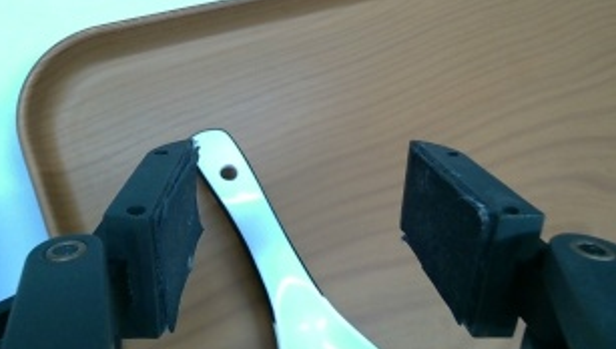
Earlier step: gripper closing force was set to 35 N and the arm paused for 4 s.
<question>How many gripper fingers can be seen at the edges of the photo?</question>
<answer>Two gripper fingers can be seen.</answer>
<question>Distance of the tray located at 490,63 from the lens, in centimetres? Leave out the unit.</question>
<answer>21.4</answer>
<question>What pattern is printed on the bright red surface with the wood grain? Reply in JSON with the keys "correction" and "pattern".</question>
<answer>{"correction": "The surface with the wood grain is brown, not bright red.", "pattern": "wood grain"}</answer>
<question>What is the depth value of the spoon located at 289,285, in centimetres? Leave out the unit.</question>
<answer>14.0</answer>
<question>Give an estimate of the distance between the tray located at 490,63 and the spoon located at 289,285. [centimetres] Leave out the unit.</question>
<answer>14.8</answer>
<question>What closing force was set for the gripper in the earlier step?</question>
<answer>The gripper closing force was set to 35 N.</answer>
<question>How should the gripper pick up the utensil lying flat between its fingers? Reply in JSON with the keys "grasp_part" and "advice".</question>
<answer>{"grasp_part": "handle", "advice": "Line the fingers up on either side of the handle, close gently, and lift straight up so it does not slip on its smooth surface."}</answer>
